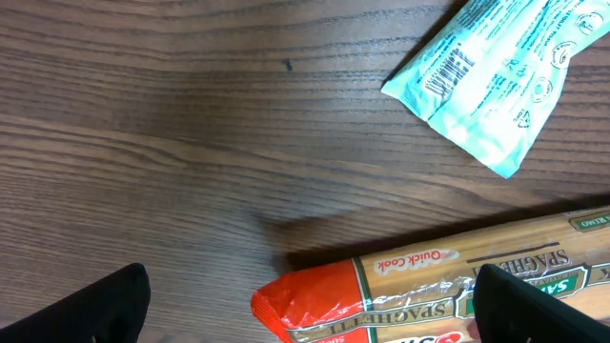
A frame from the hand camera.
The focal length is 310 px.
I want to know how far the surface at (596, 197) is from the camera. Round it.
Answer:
21 cm
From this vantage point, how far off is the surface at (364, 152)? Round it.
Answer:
20 cm
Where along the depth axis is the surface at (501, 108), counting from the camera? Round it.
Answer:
16 cm
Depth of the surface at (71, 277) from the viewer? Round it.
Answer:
23 cm
